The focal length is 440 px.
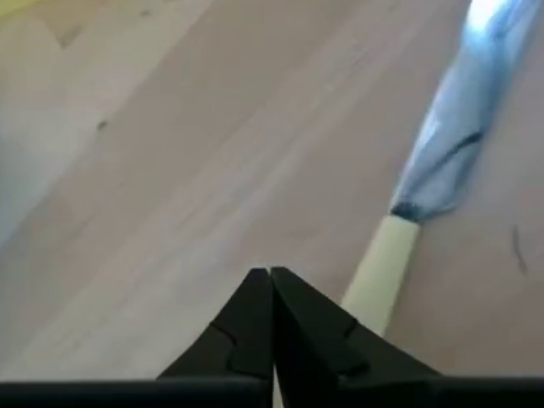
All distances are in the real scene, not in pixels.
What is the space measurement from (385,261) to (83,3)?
179 mm

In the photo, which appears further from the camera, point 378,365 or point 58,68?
point 58,68

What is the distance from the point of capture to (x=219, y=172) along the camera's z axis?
16.1 centimetres

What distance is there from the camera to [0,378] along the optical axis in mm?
199

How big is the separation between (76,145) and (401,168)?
0.140m

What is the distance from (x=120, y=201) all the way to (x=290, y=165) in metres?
0.076

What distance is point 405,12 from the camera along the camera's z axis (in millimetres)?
140

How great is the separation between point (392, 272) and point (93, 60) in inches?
6.15

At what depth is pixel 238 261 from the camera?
6.09 inches

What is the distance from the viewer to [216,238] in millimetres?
159

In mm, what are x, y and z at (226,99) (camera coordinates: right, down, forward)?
(-17, -39, 163)

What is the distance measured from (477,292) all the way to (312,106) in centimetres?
7.5

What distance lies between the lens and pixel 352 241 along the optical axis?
0.459 ft

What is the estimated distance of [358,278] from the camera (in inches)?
5.43

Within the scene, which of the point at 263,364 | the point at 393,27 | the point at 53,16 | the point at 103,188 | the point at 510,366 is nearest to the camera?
the point at 263,364

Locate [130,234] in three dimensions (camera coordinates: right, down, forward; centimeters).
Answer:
(-5.8, 1.2, 17.5)

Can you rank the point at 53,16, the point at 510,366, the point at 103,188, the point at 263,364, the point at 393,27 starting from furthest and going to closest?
the point at 53,16 → the point at 103,188 → the point at 393,27 → the point at 510,366 → the point at 263,364

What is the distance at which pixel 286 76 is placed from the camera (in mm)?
154

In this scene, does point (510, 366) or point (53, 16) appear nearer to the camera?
point (510, 366)

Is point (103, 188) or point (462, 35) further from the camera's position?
point (103, 188)

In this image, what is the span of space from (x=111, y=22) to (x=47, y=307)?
0.436 ft

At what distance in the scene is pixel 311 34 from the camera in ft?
0.497

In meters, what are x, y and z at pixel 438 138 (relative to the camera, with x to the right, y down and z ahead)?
(0.048, -0.019, 0.133)
